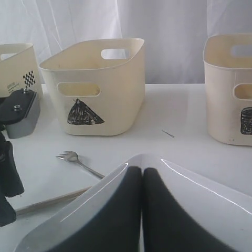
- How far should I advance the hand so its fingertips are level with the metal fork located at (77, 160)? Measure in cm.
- approx. 32.3 centimetres
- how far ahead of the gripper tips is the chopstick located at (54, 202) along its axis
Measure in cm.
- approx. 22.1 centimetres
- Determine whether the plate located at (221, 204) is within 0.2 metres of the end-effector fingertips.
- no
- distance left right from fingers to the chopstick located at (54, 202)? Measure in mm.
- 129 millimetres left
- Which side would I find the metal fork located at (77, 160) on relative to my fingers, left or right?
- left
